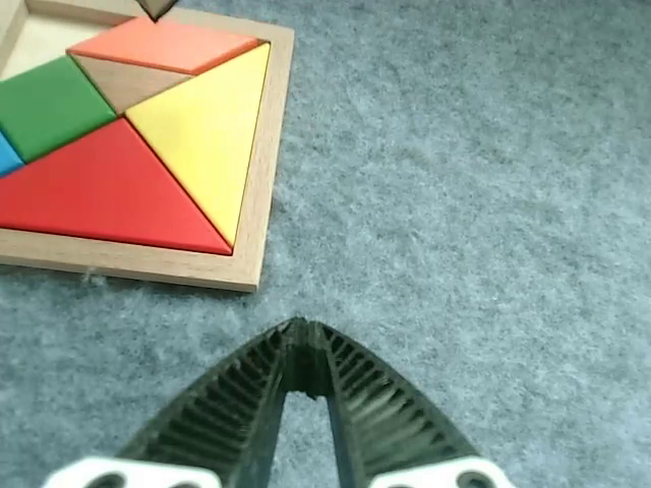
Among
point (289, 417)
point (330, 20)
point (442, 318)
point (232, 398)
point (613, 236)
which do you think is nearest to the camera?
point (232, 398)

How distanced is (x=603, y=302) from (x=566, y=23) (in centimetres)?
16.0

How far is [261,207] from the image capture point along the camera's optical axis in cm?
16.9

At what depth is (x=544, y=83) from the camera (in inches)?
9.12

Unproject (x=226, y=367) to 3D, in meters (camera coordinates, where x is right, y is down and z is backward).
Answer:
(-0.025, 0.028, -0.103)

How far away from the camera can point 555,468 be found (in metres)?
0.16

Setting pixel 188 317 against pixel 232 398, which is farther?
pixel 188 317

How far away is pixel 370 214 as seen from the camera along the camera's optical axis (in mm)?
186

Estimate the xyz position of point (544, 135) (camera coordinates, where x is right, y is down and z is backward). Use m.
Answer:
(0.098, -0.052, -0.218)

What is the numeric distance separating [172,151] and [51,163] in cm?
4.0

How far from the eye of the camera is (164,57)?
0.19m

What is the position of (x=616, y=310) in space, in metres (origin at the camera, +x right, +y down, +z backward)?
(0.114, 0.027, -0.188)

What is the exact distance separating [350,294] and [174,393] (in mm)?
68

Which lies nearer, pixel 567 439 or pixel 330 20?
pixel 567 439

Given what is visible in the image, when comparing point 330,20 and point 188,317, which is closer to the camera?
point 188,317

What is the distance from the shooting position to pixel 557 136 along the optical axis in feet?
0.72

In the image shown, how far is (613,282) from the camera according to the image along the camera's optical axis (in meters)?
0.19

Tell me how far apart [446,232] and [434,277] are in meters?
0.02

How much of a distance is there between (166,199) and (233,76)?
0.203 ft

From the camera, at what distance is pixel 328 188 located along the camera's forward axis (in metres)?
0.19

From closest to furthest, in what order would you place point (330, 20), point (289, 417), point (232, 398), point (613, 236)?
point (232, 398), point (289, 417), point (613, 236), point (330, 20)

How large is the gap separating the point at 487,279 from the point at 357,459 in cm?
12.1

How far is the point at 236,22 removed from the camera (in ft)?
0.66
